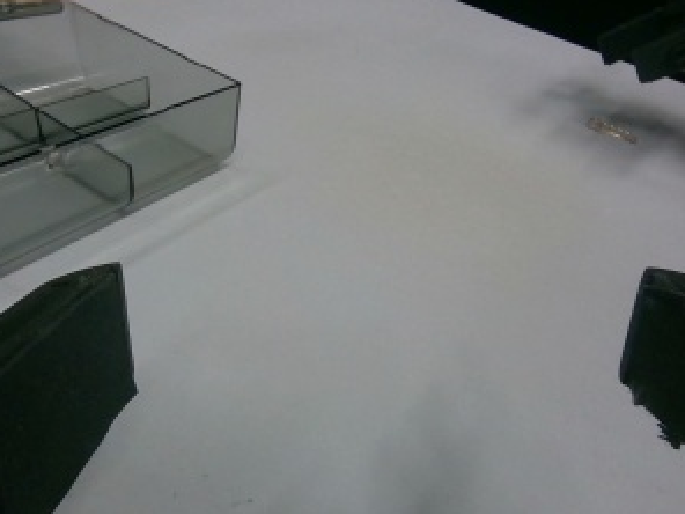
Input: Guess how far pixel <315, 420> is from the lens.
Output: In camera coordinates, pixel <315, 420> has a depth of 0.16 m.
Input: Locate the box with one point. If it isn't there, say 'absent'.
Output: <35, 126>
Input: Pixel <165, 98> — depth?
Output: In camera coordinates, pixel <165, 98> has a depth of 0.25 m.
